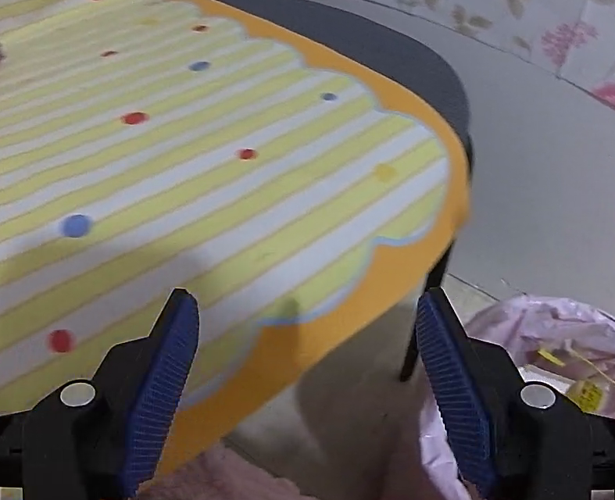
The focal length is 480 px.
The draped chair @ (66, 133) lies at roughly 25.6 cm from the camera.
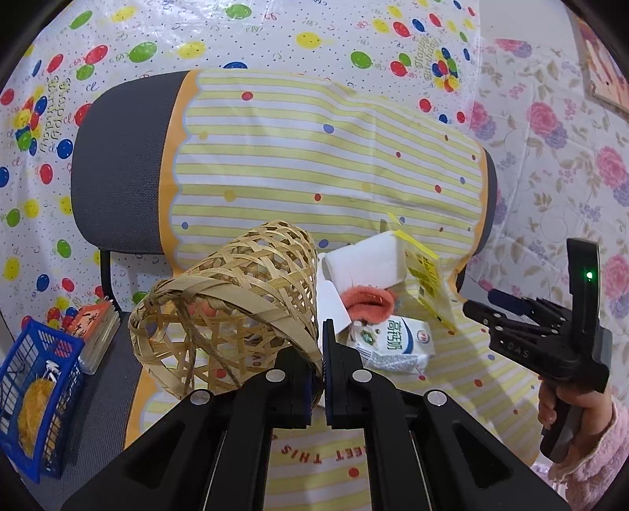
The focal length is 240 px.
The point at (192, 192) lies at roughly 26.4 cm from the camera.
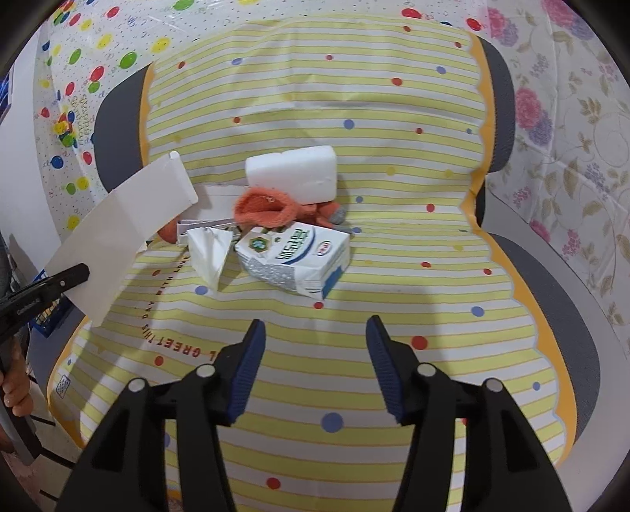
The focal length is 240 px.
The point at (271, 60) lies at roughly 23.8 cm from the camera.
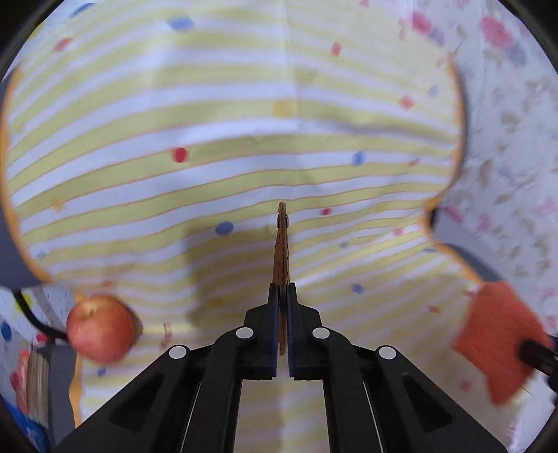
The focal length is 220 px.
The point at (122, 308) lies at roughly 16.6 cm from the camera.
